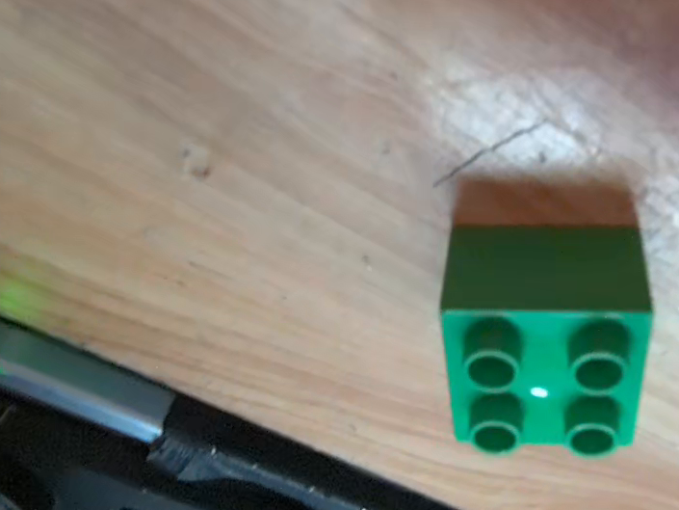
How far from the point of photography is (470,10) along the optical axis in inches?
3.35

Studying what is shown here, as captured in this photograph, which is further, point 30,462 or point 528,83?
point 30,462

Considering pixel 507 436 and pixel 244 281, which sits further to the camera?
pixel 244 281

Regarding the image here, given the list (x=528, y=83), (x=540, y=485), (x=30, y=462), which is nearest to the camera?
(x=528, y=83)

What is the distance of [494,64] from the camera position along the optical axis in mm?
88

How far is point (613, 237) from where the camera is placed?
0.097 meters

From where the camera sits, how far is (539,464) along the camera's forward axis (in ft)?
0.465

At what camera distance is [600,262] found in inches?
3.69

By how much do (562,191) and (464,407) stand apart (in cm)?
3.7

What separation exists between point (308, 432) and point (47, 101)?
0.266 feet

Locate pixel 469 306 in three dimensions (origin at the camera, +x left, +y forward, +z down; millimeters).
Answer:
(-20, 93, 7)

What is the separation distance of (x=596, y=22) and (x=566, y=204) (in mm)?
28

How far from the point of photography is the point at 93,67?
105mm

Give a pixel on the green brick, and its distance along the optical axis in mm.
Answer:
[545, 347], 93 mm

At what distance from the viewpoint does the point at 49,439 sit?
17.1 centimetres

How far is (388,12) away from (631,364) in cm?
5.9

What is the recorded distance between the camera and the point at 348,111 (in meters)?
0.099

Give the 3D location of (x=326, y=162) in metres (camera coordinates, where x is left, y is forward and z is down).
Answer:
(0.001, 0.105, -0.014)
